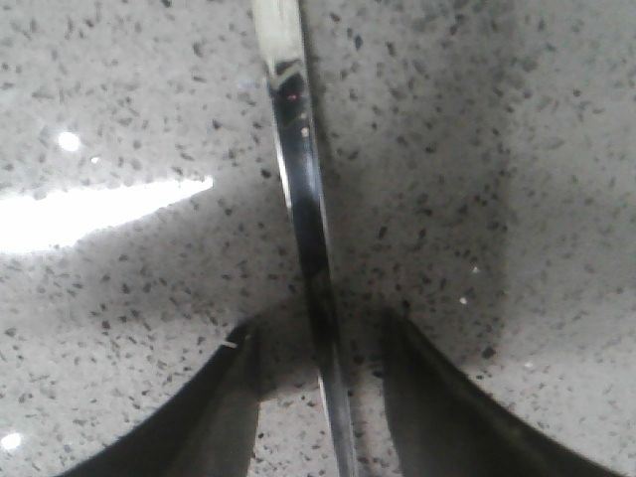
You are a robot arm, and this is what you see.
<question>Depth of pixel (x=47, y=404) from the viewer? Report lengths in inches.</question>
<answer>4.9 inches</answer>
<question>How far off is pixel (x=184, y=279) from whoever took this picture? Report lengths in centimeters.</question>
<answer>11.7 centimeters</answer>
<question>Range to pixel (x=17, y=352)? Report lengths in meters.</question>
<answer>0.119 meters</answer>
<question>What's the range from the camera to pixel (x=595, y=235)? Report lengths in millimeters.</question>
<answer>123 millimeters</answer>
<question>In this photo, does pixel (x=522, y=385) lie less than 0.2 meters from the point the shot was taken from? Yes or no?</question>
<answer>Yes</answer>
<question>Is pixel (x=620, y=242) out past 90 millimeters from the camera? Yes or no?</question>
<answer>Yes</answer>
